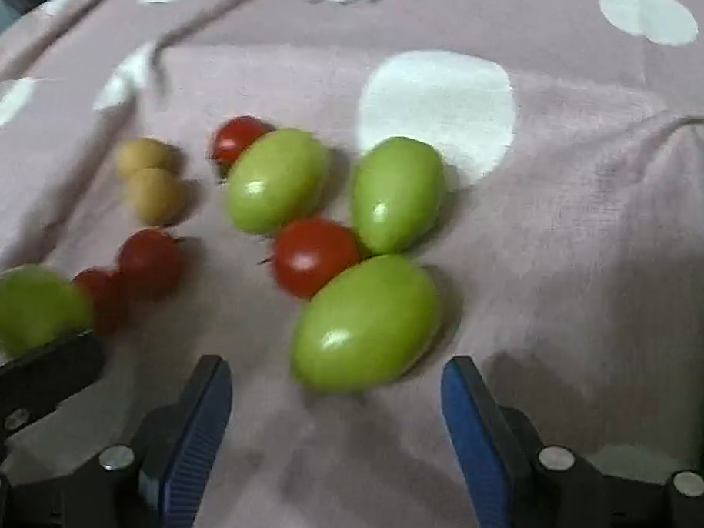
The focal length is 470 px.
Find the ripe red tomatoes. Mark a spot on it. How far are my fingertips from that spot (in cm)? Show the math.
Where the fingertips would meet: at (346, 377), depth: about 12.9 cm
Ripe red tomatoes: at (311, 254), depth: about 16.0 cm
Ahead = object depth - fingertip depth = 16.0 - 12.9 = 3.1 cm
Right of the fingertips: about -1.2 cm
Down from the fingertips: about -3.4 cm
Total distance = sqrt(ahead^2 + right^2 + down^2) = sqrt(3.1^2 + (-1.2)^2 + (-3.4)^2) = 4.8 cm
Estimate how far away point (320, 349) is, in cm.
13.6
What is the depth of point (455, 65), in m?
0.184
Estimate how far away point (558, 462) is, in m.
0.074
